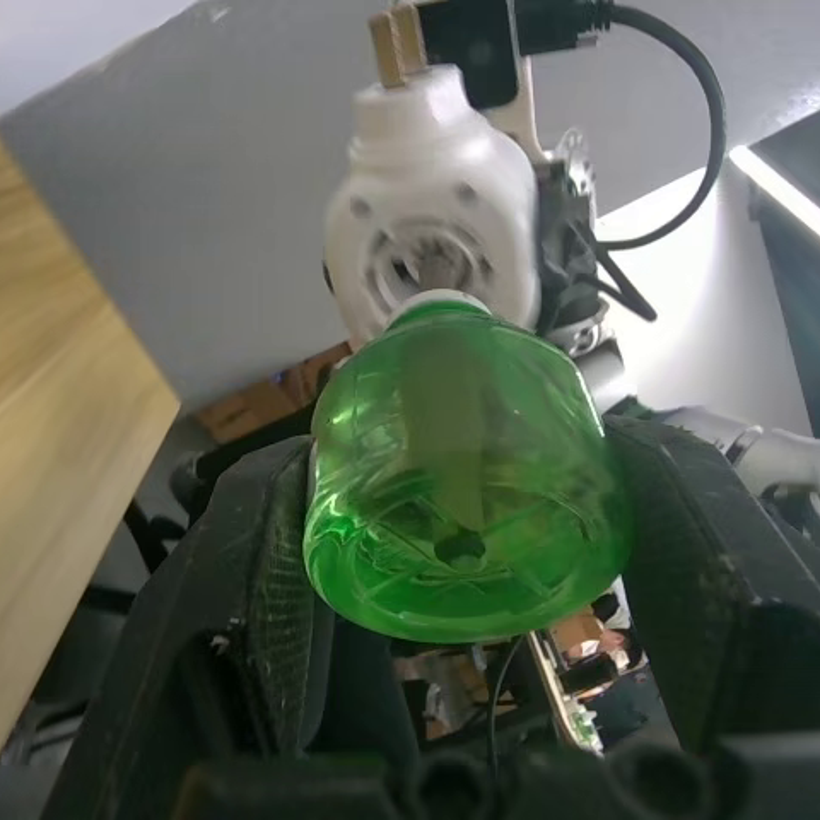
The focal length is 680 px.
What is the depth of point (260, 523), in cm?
7.6
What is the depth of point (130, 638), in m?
0.064
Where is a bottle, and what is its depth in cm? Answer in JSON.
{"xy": [467, 520], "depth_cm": 8.7}
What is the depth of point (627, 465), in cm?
8.9
